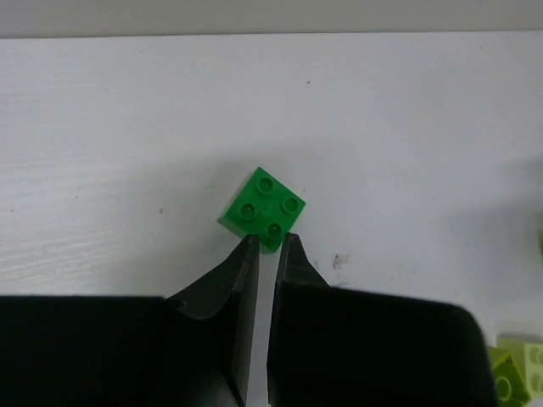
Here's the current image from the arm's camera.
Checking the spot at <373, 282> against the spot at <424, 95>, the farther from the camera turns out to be the spot at <424, 95>.
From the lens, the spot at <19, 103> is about 150 mm away.
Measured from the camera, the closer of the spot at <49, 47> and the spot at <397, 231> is the spot at <49, 47>.
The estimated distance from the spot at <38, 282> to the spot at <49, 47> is 111 mm.
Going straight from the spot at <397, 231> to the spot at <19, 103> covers 213 mm.
